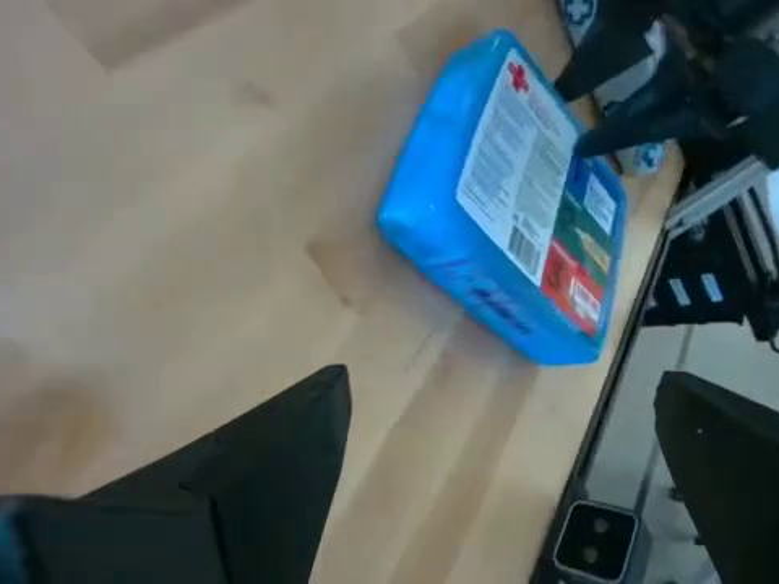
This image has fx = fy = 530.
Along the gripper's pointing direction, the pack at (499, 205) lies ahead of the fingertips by 16.8 cm.
